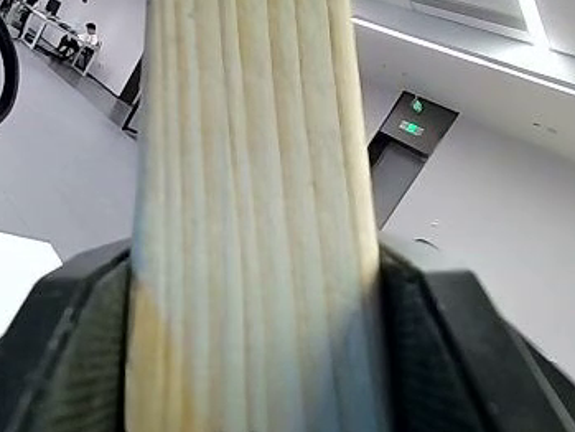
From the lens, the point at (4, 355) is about 2.4 inches away.
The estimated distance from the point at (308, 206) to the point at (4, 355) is 1.9 inches.
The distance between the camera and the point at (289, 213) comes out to 3.2 inches.
